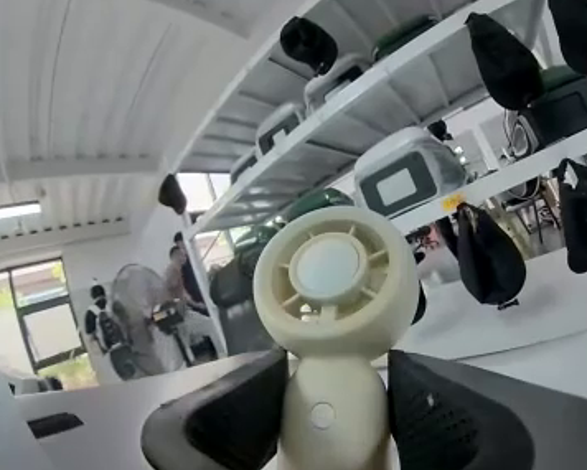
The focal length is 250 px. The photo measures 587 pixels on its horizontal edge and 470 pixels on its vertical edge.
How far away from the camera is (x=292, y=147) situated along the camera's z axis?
0.86 metres

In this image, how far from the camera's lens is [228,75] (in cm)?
190.4

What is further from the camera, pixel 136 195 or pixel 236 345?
pixel 136 195

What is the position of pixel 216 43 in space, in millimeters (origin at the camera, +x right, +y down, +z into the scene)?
(-681, -1555, 1761)

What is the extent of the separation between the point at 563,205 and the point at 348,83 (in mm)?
780

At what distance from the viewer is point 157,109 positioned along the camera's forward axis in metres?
2.25

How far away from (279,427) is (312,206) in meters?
0.93

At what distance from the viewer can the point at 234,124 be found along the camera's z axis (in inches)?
51.54

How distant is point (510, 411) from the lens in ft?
0.12

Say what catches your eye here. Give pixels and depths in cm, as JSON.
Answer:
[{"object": "fan", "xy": [335, 292], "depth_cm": 9.5}]

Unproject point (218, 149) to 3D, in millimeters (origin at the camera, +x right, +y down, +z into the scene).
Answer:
(-468, -520, 1488)

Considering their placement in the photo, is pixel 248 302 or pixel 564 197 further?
pixel 248 302

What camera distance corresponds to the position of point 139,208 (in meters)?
3.79

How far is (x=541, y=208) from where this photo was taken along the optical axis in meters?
1.94

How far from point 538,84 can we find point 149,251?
5070 mm

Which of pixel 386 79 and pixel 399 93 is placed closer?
pixel 386 79

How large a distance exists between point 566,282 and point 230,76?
2.47 m

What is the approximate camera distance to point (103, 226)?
390.7 cm
